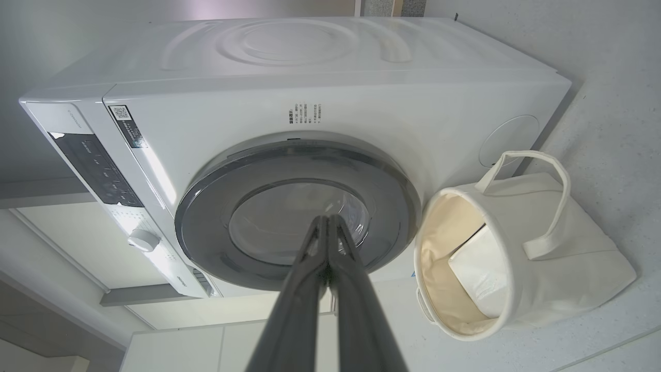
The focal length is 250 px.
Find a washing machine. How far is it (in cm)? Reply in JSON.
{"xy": [235, 127], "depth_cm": 36.7}
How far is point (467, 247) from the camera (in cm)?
57.6
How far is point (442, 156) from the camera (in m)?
0.457
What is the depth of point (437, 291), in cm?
56.9
